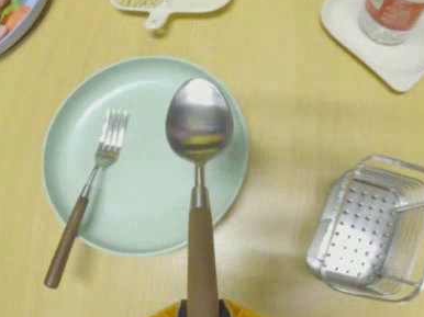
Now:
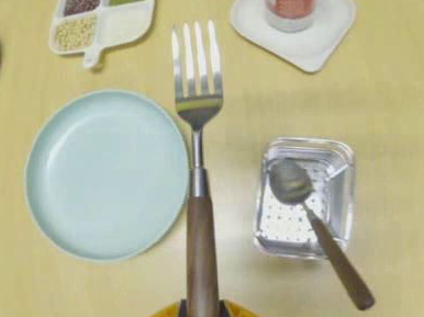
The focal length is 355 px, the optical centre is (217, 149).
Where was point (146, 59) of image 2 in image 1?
[217, 35]
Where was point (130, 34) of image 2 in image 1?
[205, 4]
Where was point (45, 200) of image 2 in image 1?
[61, 167]
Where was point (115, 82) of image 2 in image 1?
[177, 51]
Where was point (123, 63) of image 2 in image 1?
[190, 33]
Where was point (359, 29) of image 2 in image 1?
out of view
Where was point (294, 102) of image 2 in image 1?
[374, 117]
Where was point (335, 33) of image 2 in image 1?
out of view
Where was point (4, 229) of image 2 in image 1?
[4, 190]
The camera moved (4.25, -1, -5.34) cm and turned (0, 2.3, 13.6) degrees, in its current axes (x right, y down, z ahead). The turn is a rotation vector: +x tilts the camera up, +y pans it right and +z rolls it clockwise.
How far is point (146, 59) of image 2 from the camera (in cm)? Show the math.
Same point in image 1: (217, 35)
Lens distortion: too large to triangulate
Estimated depth: about 42.7 cm
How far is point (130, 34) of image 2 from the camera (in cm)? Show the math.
Same point in image 1: (205, 4)
Lens distortion: too large to triangulate
Estimated depth: about 42.9 cm
